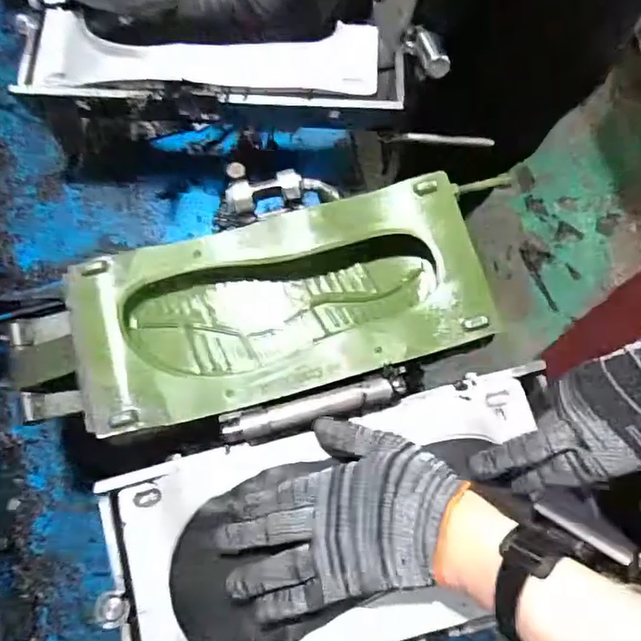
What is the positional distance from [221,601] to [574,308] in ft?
4.15

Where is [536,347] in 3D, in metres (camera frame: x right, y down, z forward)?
(0.557, 0.068, 1.437)

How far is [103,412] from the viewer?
48.0 centimetres

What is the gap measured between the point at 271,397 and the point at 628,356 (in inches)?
11.67

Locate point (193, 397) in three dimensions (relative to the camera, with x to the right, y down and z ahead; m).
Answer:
(-0.114, 0.069, 0.499)

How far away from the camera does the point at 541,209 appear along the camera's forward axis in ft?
4.92

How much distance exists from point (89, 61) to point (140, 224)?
0.659ft

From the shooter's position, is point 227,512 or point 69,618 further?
point 69,618

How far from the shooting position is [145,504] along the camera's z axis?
491 mm

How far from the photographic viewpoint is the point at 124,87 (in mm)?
592

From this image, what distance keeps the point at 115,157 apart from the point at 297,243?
374mm

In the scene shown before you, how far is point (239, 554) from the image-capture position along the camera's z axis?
43.8cm

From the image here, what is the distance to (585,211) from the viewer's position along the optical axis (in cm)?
149.8

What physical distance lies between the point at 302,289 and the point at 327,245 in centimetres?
5.2

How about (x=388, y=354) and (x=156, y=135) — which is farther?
(x=156, y=135)

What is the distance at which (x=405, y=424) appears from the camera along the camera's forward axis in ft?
1.62

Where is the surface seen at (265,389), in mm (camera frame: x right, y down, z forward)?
(-50, 64, 511)

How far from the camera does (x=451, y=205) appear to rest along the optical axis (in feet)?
1.77

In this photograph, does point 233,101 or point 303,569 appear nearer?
point 303,569

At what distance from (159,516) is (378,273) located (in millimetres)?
306

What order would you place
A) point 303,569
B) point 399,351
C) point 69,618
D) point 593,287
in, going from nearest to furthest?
point 303,569
point 399,351
point 69,618
point 593,287

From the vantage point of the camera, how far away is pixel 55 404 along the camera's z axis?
52.6 cm

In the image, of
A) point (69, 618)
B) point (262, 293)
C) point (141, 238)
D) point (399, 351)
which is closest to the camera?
point (399, 351)
